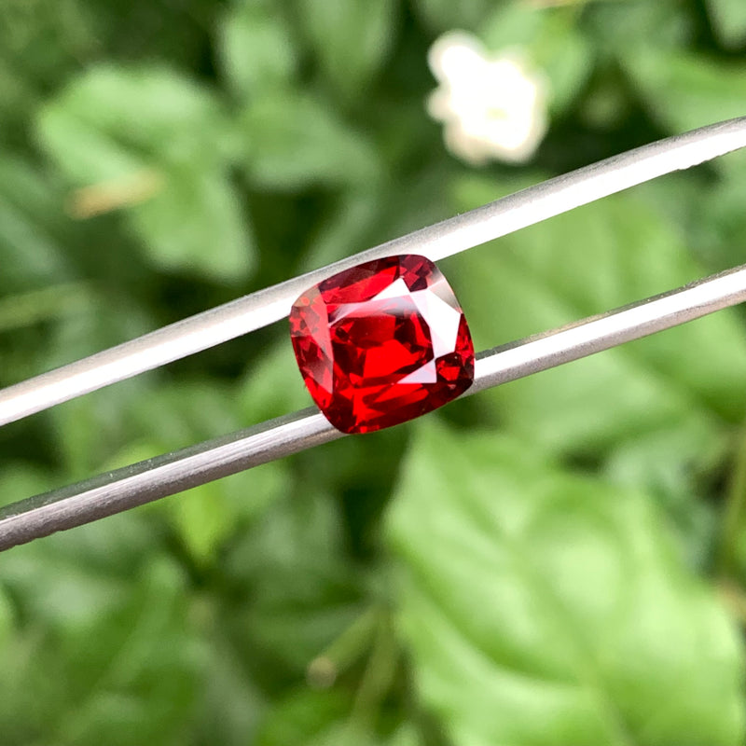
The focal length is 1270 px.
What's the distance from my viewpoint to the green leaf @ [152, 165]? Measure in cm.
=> Estimated at 12.4 centimetres.
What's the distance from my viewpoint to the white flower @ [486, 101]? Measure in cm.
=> Estimated at 11.7 centimetres.
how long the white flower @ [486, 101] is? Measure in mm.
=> I'd put the white flower @ [486, 101] at 14 millimetres.
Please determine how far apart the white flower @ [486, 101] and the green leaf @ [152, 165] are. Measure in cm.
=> The distance is about 3.3 centimetres.
